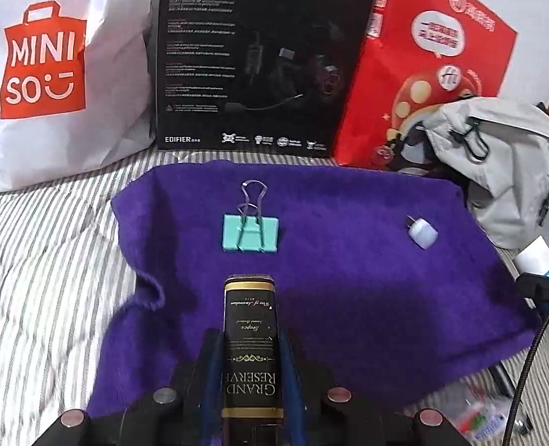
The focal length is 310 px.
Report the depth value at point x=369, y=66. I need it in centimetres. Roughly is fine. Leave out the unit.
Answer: 29
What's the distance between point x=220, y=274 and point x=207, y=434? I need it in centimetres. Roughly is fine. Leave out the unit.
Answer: 15
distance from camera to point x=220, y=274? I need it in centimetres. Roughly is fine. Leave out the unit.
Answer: 22
